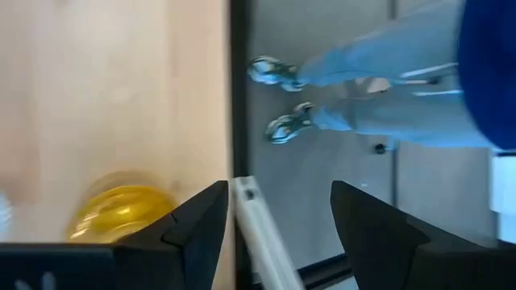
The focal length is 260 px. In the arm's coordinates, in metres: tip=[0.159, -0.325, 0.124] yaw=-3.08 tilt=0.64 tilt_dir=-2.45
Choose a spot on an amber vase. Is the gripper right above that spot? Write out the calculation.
Amber vase: at (121, 211)
Where the gripper would land: (191, 172)
Offset right in the picture: about -0.055 m
Offset up in the picture: about -0.027 m
Picture right, in the arm's axes = (cos(yaw), sin(yaw)) = (cos(-3.08), sin(-3.08)) = (-0.998, -0.062)
Picture up, in the arm's axes = (-sin(yaw), cos(yaw)) = (0.062, -0.998)
Move = offset right * picture right + offset up * picture up = -0.055 * (-0.998, -0.062) + (-0.027) * (0.062, -0.998) = (0.053, 0.030) m
Target = tip + move = (0.159, -0.325) + (0.053, 0.030) = (0.212, -0.295) m
Length of the move = sqrt(0.053^2 + 0.030^2) = 0.061 m
Lined up (within 0.02 m)? 0.061 >= 0.02, so no
